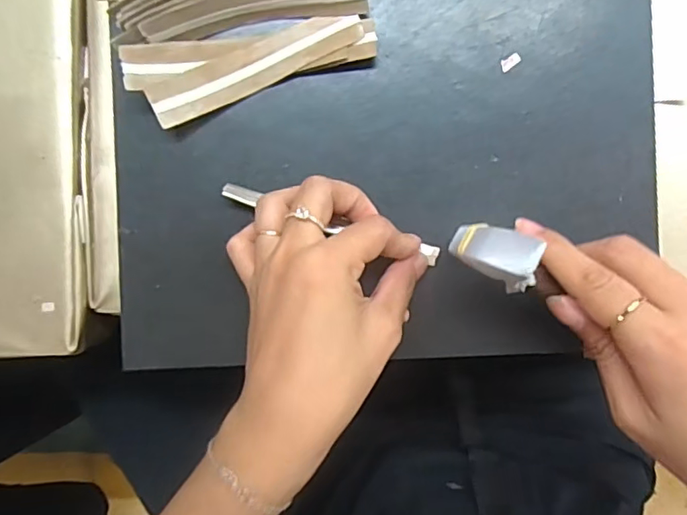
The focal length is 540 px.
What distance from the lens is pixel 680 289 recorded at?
219 millimetres

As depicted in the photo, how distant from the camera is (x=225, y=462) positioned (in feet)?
0.807

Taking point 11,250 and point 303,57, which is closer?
point 303,57

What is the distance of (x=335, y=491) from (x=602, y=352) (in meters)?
0.233

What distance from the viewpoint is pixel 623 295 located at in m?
0.217

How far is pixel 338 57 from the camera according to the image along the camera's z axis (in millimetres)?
288

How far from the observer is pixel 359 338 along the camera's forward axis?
241mm

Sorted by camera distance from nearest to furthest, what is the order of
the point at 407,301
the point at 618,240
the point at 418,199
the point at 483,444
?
the point at 618,240
the point at 407,301
the point at 418,199
the point at 483,444

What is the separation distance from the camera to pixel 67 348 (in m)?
0.329

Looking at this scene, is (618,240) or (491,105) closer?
(618,240)

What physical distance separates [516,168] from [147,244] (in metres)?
0.213

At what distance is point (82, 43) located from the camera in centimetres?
32.9

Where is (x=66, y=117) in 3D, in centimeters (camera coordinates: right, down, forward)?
(-17.0, -8.6, 32.7)

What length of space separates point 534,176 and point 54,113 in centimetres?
28.7

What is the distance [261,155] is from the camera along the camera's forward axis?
304 millimetres

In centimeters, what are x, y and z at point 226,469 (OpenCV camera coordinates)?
(-5.1, 9.3, 24.3)

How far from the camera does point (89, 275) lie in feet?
1.094

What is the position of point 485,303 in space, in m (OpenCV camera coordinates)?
(0.080, 0.026, 0.306)

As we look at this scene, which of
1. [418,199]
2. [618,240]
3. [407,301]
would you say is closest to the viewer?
[618,240]

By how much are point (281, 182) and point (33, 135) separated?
157mm

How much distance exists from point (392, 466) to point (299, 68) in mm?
267

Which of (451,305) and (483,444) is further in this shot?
(483,444)

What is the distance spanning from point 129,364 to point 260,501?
0.396ft
